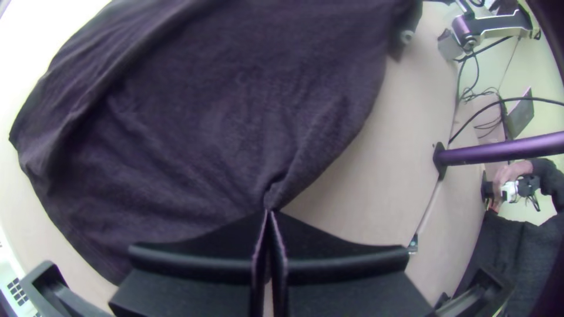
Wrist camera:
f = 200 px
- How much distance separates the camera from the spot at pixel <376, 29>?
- It's roughly 21.9cm from the lens.
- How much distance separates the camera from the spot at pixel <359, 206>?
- It's roughly 21.0cm from the lens.
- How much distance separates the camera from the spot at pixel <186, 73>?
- It's roughly 16.9cm from the lens.
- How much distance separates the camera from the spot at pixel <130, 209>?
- It's roughly 14.1cm from the lens.
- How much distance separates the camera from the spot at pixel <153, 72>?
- It's roughly 16.1cm from the lens.
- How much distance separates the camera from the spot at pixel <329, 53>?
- It's roughly 20.2cm from the lens.
